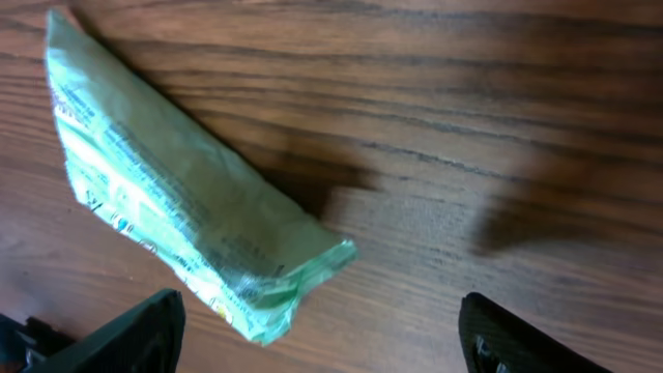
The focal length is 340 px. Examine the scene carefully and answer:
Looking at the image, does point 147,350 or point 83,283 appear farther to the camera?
point 83,283

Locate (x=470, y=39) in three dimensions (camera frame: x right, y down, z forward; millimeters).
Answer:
(30, -31, 71)

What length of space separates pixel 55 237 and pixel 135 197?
0.627 feet

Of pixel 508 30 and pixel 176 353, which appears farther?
pixel 176 353

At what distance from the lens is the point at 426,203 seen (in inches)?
3.92

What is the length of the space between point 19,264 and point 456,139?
0.419 meters

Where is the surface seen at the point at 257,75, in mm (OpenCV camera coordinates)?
(-21, -32, 97)

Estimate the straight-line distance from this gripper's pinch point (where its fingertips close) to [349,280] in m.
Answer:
0.041

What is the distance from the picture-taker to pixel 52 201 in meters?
0.207

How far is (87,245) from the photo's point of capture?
22.4cm

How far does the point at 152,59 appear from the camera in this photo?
109mm

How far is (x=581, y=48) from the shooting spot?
6.5 centimetres

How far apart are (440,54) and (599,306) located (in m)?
0.086

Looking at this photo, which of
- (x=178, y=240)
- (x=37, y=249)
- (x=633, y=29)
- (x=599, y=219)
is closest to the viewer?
(x=633, y=29)

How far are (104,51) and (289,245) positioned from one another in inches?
3.49

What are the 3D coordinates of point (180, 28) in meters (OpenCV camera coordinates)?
(-0.044, -0.046, 0.098)

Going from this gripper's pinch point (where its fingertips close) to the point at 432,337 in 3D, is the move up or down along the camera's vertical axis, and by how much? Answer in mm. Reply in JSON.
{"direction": "down", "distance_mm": 27}

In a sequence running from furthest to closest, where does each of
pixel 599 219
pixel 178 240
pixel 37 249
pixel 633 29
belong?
pixel 37 249
pixel 178 240
pixel 599 219
pixel 633 29

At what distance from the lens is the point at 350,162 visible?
10.2 cm

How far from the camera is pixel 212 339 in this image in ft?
0.757

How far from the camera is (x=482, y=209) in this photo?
9.3 cm

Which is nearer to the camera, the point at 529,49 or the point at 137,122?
the point at 529,49

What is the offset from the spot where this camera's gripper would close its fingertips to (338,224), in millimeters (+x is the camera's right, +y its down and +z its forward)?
(4, -21, 24)

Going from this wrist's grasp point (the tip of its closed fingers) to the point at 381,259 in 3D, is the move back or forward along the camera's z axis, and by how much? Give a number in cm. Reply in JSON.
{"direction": "forward", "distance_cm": 2.6}

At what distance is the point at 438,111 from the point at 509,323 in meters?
0.051

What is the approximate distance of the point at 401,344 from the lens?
14.6 cm

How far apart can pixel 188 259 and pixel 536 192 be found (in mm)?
102
